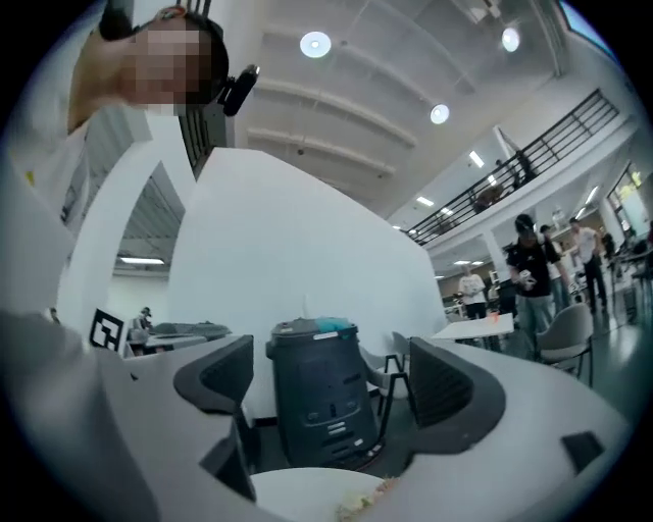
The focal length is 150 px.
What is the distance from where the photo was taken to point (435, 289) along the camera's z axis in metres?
2.50

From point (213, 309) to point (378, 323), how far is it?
1.75 meters

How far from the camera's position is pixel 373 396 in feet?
4.74

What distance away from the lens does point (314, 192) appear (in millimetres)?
2159

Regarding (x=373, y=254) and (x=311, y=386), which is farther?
(x=373, y=254)

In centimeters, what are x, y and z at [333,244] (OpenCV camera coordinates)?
(6.4, -22.8, 190.6)

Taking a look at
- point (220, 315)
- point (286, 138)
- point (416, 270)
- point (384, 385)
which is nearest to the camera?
point (384, 385)

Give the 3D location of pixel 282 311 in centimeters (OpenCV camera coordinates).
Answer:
(-43.2, 46.3, 139.2)

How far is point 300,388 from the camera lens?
0.68m

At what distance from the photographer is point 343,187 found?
546.6 cm

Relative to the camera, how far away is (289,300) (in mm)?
1455

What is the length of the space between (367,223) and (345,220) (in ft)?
1.36

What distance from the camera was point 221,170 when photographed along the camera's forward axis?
67.06 inches

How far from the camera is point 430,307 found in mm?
2258

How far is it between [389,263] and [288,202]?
1.65 meters

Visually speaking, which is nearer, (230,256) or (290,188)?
(230,256)

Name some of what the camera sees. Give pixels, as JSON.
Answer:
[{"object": "flowers", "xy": [362, 503]}]

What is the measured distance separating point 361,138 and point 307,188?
3.56 m
